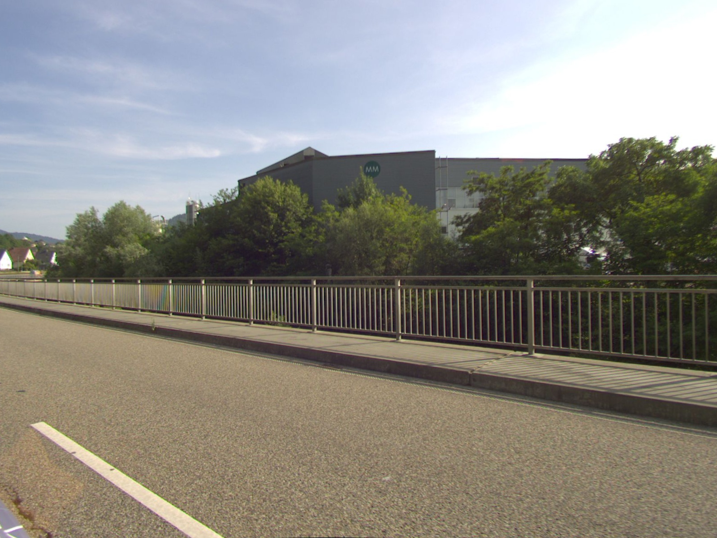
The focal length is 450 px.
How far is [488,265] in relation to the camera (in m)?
29.4

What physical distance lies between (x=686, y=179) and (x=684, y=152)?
2935 mm

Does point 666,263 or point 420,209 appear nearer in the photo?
point 666,263

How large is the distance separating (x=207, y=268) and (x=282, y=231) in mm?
10137

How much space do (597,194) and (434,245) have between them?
11294mm

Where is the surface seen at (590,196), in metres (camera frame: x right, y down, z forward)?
(15.84, -4.84, 31.67)

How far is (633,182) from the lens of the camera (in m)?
30.8

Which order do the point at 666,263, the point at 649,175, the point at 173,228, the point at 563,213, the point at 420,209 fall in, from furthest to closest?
the point at 173,228
the point at 420,209
the point at 649,175
the point at 563,213
the point at 666,263

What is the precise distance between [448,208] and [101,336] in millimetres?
50435

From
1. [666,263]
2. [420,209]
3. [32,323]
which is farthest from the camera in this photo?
[420,209]

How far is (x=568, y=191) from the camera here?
32.5 m

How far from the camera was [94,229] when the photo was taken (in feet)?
225

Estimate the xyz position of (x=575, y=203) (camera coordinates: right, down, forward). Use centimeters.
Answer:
(1480, -436, 3159)

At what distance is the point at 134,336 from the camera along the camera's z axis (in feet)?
36.8

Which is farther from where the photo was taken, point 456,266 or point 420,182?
point 420,182

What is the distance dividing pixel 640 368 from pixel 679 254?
25.0 ft

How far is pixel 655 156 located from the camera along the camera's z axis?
31783 millimetres

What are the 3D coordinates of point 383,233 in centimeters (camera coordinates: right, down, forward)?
(206, -295, 3814)

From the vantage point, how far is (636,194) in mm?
30138

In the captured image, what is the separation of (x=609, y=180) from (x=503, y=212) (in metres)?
7.08

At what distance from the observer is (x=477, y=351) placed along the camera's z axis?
33.2 metres

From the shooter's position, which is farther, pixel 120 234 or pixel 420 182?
pixel 120 234

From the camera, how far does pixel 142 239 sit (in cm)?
6600
